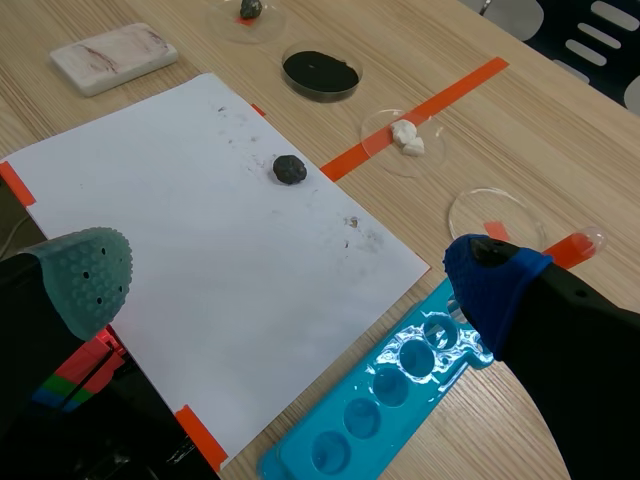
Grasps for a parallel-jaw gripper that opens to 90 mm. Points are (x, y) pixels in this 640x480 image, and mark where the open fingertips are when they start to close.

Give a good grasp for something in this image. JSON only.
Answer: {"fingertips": [[258, 167], [320, 177]]}

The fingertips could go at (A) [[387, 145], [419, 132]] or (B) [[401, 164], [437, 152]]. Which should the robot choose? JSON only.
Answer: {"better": "A", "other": "slips"}

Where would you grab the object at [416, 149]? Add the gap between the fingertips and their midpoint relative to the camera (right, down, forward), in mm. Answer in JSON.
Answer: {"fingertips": [[379, 147], [427, 131]], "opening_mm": 62, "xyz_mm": [78, -100, 396]}

